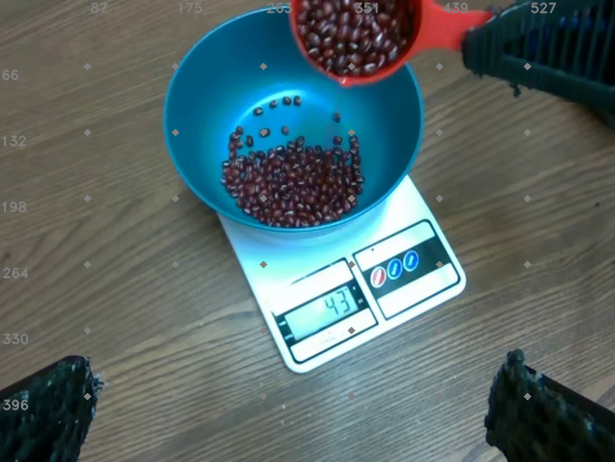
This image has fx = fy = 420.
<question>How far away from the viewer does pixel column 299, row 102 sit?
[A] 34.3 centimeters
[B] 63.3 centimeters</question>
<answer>A</answer>
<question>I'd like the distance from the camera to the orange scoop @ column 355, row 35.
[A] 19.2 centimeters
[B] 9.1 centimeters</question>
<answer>A</answer>
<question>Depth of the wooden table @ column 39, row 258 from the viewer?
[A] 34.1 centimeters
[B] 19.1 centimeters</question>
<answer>A</answer>
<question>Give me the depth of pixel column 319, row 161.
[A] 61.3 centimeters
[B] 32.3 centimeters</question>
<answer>B</answer>
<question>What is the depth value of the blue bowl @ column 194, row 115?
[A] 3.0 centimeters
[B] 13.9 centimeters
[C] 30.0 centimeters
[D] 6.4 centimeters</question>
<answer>C</answer>
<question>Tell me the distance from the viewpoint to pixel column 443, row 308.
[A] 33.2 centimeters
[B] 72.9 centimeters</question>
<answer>A</answer>
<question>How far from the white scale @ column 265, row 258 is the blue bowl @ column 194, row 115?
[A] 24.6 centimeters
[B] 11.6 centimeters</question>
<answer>B</answer>
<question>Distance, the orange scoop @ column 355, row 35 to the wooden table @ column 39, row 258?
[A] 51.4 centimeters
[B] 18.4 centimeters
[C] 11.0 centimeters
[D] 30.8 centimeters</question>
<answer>D</answer>
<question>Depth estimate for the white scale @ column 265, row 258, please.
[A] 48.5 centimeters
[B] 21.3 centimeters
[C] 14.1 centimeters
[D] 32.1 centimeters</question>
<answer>D</answer>
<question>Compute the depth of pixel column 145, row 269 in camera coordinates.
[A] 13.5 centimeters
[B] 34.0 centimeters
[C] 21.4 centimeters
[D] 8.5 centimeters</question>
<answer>B</answer>
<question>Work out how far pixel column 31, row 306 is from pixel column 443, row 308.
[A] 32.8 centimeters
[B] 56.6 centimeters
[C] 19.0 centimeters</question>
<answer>A</answer>
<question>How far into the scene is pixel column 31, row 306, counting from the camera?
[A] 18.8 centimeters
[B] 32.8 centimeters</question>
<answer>B</answer>
